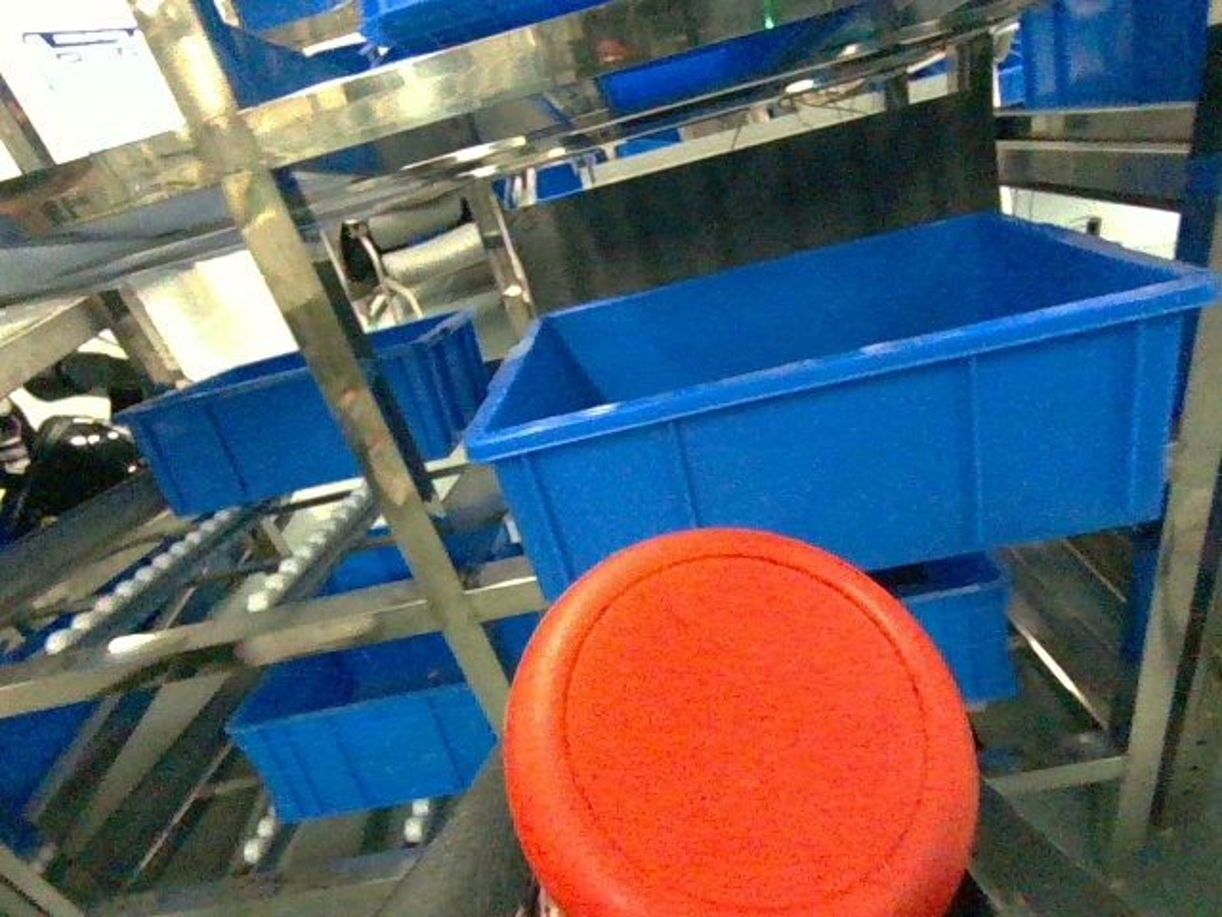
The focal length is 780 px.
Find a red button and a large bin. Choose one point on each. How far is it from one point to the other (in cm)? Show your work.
Red button: at (739, 736), depth ≈ 6.4 cm
Large bin: at (951, 386), depth ≈ 47.0 cm
Difference in the image plane ≈ 20.0 cm
Depth difference = 47.0 − 6.4 = 40.6 cm
Distance = √(difference in the image plane² + depth difference²) = √(20.0² + 40.6²) = 45.3 cm
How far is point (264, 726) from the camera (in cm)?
95.0
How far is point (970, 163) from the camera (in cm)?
74.2
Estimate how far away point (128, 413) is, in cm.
104.0
